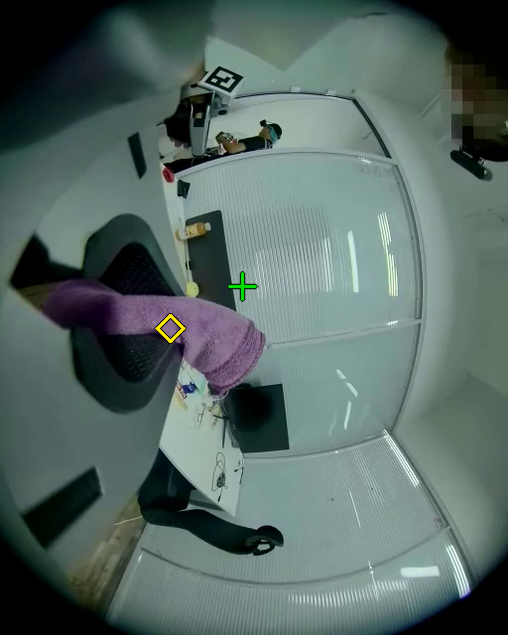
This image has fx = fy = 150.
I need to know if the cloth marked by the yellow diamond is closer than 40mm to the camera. no
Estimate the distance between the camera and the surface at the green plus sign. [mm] 866mm
